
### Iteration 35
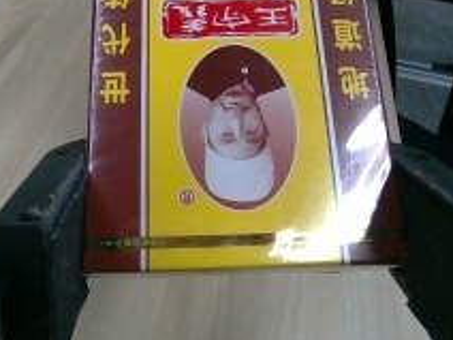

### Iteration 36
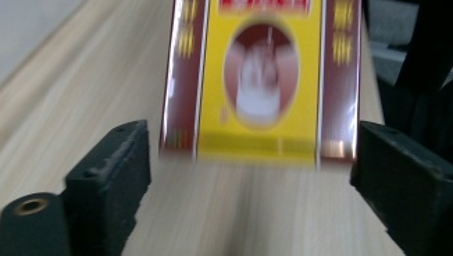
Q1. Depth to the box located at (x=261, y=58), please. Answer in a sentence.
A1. Its depth is about 0.112 m.

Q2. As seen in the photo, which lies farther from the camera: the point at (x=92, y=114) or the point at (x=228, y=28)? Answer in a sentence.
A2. I'd go with the point at (x=92, y=114).

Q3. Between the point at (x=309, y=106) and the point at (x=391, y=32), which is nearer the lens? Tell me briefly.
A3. the point at (x=309, y=106)

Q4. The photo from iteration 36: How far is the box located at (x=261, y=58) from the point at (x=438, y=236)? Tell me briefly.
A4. Straight line: 0.075 m.

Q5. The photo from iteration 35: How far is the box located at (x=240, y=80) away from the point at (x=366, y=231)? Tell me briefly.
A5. Best guess: 0.038 m.

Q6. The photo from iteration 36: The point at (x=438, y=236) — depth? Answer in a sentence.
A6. Its depth is about 0.069 m.

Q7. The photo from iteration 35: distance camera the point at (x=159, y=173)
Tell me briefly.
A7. Roughly 0.088 m.

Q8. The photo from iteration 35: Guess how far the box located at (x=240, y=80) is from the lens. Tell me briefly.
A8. Roughly 0.095 m from the viewpoint.

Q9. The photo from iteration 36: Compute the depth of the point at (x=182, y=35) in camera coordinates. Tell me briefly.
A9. Roughly 0.114 m.

